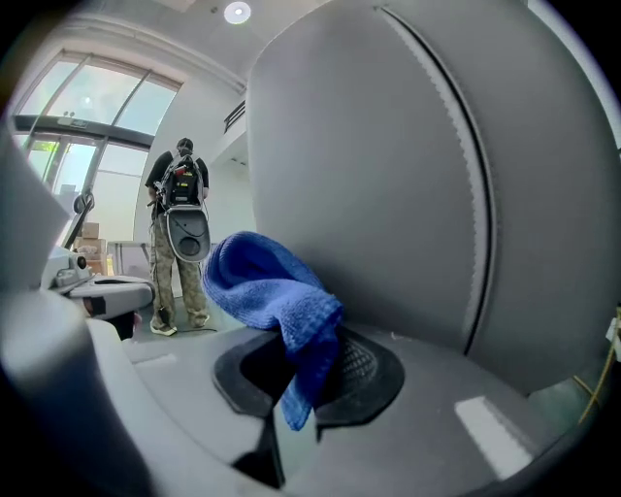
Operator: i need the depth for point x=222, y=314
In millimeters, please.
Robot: Point x=222, y=314 lies at roughly 1290 millimeters from the camera.
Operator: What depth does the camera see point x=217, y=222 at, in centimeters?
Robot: Relative to the camera, point x=217, y=222 sits at a depth of 262.9 centimeters.
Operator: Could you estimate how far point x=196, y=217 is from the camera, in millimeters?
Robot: The camera sees point x=196, y=217 at a depth of 1008 millimeters.
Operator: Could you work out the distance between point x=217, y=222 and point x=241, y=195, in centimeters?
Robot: The actual distance between point x=217, y=222 and point x=241, y=195 is close to 87.9 centimeters.
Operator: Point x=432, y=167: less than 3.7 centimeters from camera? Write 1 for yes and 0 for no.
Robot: 0
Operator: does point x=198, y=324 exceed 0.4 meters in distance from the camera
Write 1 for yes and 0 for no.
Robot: 1
